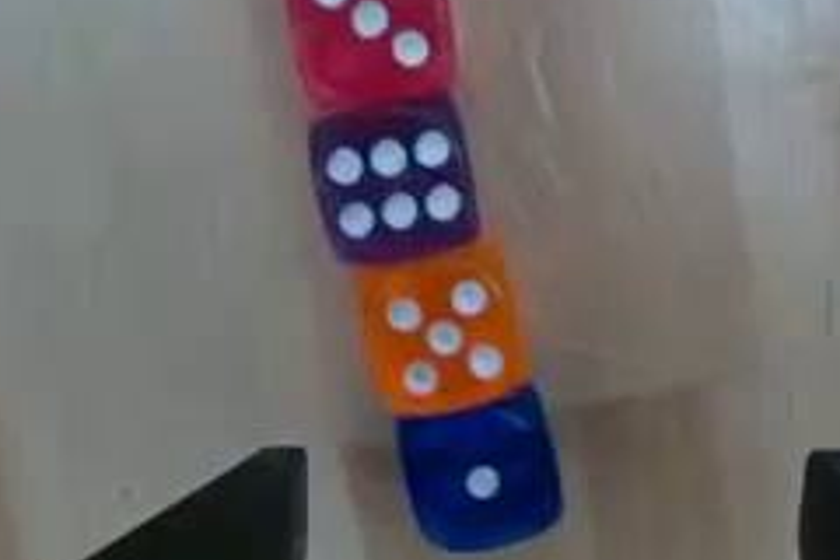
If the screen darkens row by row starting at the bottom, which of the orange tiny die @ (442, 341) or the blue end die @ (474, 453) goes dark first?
the blue end die

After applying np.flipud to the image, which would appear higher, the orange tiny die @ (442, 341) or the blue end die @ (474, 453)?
the blue end die

